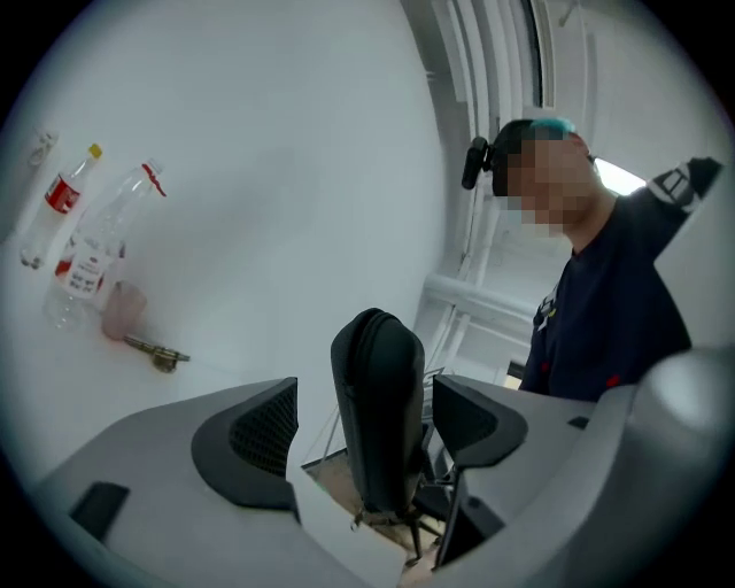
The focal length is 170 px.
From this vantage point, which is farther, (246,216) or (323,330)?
(323,330)

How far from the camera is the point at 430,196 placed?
1.226 metres

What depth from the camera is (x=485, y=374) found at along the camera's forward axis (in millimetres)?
1555

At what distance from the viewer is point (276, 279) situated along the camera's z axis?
0.470 m

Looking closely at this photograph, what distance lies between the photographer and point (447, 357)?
159.4 centimetres

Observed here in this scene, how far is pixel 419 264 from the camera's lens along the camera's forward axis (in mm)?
1438

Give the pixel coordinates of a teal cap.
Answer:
(540, 123)

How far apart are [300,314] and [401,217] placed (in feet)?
2.532

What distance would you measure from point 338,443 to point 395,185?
1847 mm

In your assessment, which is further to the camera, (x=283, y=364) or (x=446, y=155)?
(x=446, y=155)

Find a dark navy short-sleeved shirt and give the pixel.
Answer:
(620,302)

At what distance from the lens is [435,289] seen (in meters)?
1.788

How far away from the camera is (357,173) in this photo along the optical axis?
58.8 centimetres

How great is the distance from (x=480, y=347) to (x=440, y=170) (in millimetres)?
1843

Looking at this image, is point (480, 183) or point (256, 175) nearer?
point (256, 175)

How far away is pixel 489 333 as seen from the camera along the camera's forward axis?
1.734 meters

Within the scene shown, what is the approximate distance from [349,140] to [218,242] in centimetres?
54.3

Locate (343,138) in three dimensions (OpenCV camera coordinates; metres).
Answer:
(-0.091, -0.534, 0.478)

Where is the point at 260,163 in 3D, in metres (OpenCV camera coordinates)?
(-0.265, -0.312, 0.318)
